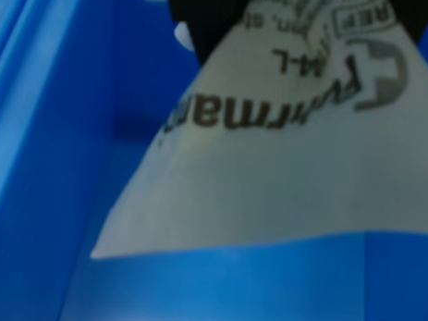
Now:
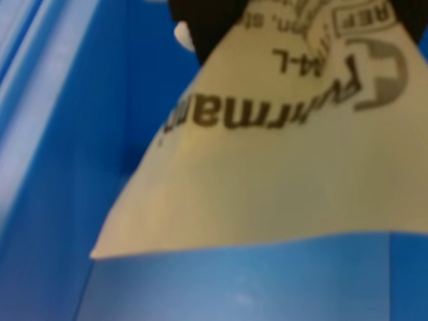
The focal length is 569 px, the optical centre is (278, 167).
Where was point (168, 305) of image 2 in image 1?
[159, 260]
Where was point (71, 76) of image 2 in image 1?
[64, 40]
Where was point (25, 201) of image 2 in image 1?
[26, 151]
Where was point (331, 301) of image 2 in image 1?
[311, 254]
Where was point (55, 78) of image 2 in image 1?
[49, 41]
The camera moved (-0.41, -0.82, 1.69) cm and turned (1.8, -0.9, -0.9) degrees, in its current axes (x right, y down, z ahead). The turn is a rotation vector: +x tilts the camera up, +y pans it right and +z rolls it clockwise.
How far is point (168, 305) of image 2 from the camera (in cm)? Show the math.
Match in image 1: (159, 260)
Lens distortion: small
With the camera's turn undone = (159, 260) rotated by (-1.8, 0.9, 0.9) degrees = (166, 276)
Parallax in y = 276 - 305 = -29 px
Pixels from centre = 276 - 167 = 109 px
Depth = (focal length × move down - pixels from centre × move ahead) / parallax = (569 × (-0.82) - 109 × 1.69) / (-29) = (-466.58 - 184.21) / (-29) = -650.79 / (-29) = 22.4 cm
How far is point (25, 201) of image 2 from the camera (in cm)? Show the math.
Match in image 1: (26, 151)
Lens distortion: small
With the camera's turn undone = (26, 151) rotated by (-1.8, 0.9, 0.9) degrees = (37, 165)
Parallax in y = 165 - 201 = -36 px
Pixels from centre = 165 - 167 = -2 px
Depth = (focal length × move down - pixels from centre × move ahead) / parallax = (569 × (-0.82) - (-2) × 1.69) / (-36) = (-466.58 - (-3.38)) / (-36) = -463.2 / (-36) = 12.9 cm
